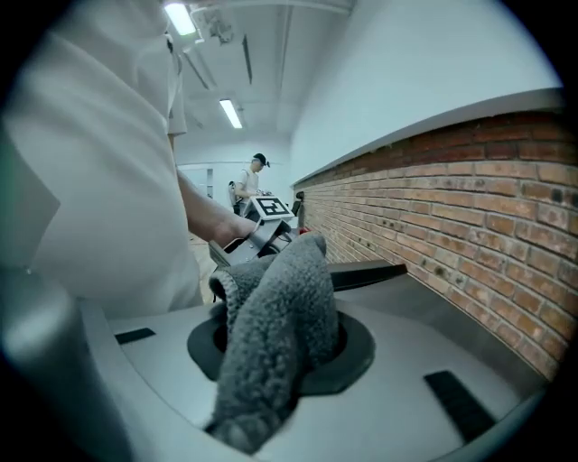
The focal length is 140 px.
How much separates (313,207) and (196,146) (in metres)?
3.727

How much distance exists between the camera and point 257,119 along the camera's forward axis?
275.8 centimetres

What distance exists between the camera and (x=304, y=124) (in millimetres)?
1999

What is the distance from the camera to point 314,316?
0.065 meters

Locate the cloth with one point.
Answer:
(290, 279)

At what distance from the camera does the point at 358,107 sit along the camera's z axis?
67.0 centimetres

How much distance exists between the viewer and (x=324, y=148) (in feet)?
4.281

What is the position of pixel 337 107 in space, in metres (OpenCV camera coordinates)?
(0.434, -1.061, 0.940)

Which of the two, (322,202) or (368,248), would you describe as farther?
(322,202)

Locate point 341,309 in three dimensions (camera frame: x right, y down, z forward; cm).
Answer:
(3.5, 5.4, 7.9)

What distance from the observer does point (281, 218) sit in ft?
0.741

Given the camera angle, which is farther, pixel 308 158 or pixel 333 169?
pixel 308 158

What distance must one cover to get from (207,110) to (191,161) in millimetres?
1585

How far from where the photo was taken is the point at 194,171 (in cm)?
335.4

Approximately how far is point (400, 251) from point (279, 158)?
149.55 inches

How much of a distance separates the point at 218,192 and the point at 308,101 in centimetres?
318.6

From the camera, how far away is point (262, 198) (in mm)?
252

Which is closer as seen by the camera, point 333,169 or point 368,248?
point 368,248
